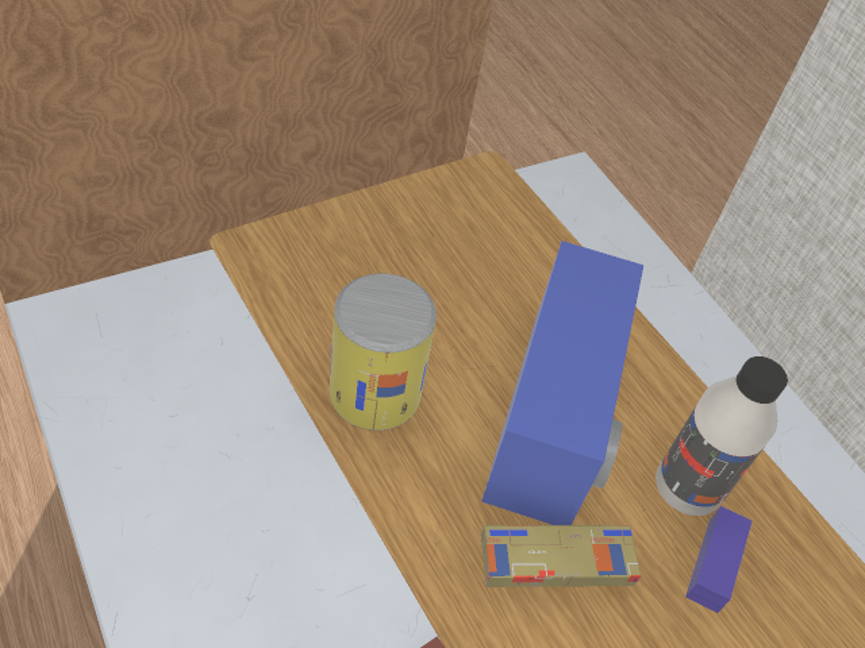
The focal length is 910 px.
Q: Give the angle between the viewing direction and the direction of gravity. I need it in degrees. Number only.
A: 40
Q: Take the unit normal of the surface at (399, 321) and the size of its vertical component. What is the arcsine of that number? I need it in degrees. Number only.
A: 90
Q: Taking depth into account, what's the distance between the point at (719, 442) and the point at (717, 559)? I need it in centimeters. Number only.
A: 9.1
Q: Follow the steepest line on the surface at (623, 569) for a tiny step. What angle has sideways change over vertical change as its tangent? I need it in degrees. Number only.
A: 87
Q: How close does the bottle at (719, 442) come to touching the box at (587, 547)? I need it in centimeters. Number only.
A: 4.9
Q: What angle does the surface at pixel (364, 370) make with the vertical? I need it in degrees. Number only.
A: 0
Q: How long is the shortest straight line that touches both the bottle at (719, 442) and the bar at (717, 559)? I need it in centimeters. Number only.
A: 0.5
